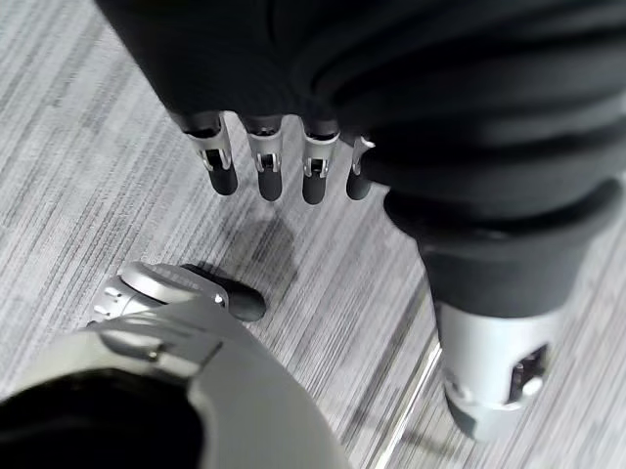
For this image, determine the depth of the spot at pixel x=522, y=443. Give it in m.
Depth: 0.799 m.
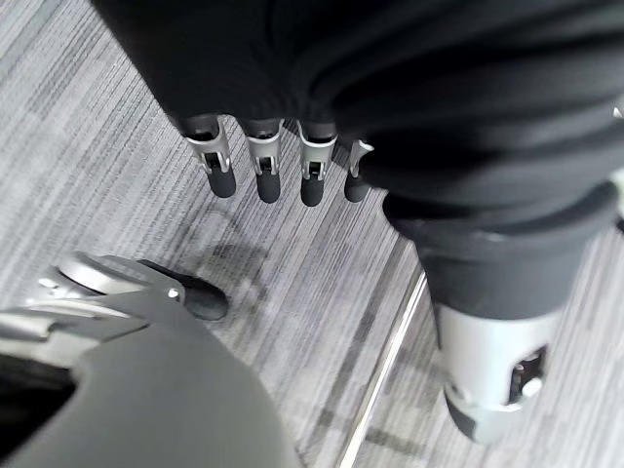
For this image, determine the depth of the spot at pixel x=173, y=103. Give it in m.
Depth: 0.094 m.
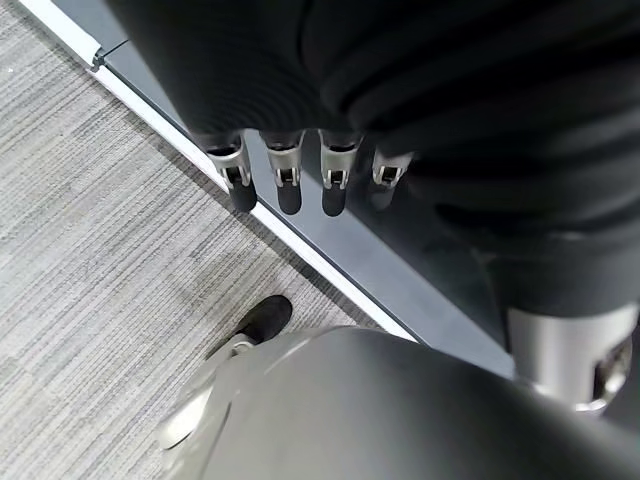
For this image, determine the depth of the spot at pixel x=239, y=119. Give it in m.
Depth: 0.094 m.
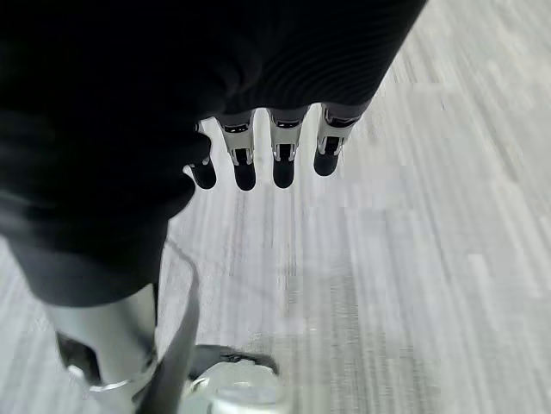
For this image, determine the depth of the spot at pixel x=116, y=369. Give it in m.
Depth: 0.084 m.
